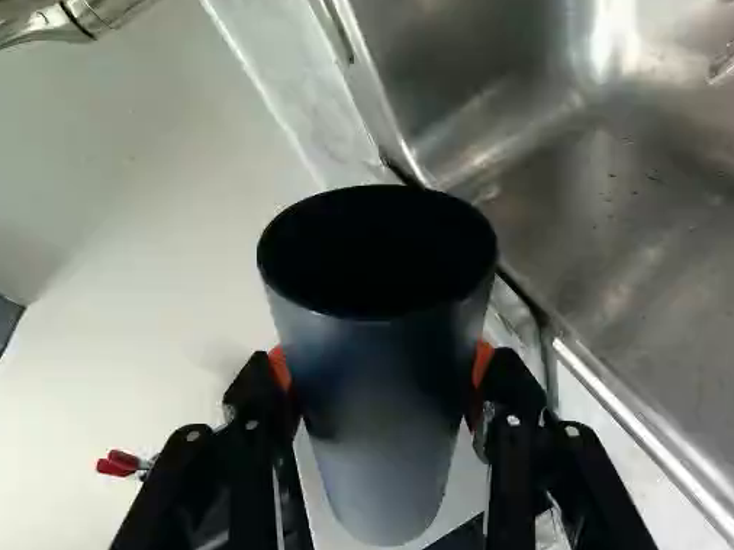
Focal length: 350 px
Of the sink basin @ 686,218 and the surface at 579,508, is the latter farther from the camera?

no

